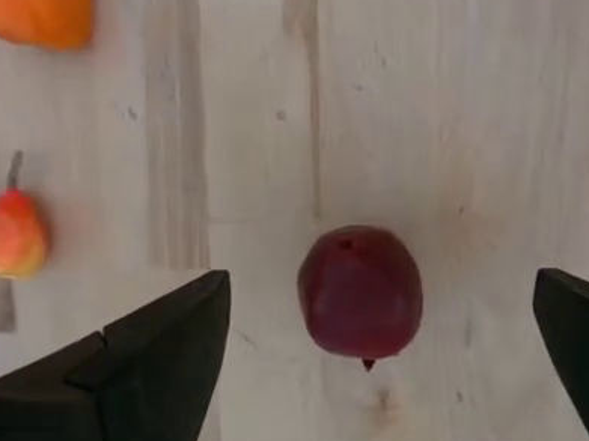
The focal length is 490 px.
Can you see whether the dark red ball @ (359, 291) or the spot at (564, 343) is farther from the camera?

The dark red ball @ (359, 291)

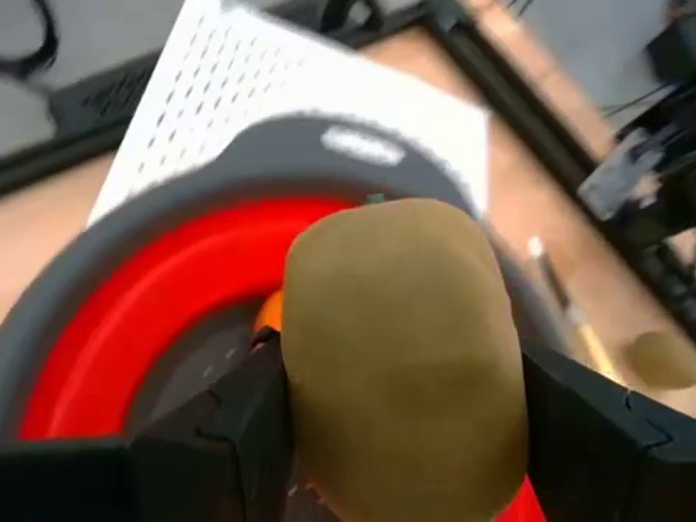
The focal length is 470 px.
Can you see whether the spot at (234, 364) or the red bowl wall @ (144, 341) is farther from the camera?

The spot at (234, 364)

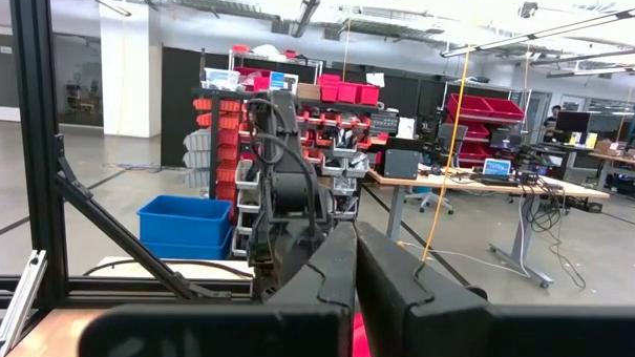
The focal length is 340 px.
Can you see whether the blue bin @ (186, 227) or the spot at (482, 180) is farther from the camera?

The spot at (482, 180)

